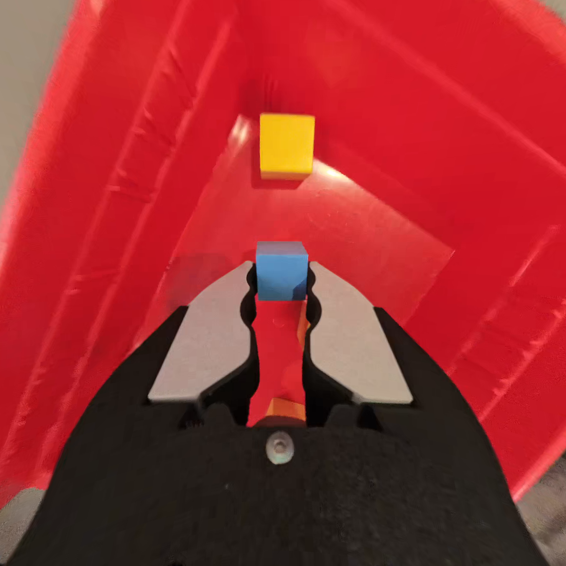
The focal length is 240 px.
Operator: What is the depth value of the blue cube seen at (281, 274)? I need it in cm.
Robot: About 11.8cm
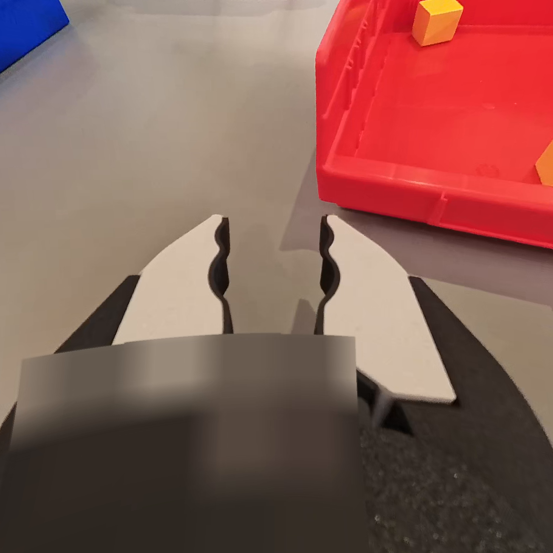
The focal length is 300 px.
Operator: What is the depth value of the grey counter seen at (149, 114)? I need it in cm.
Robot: About 29.0cm
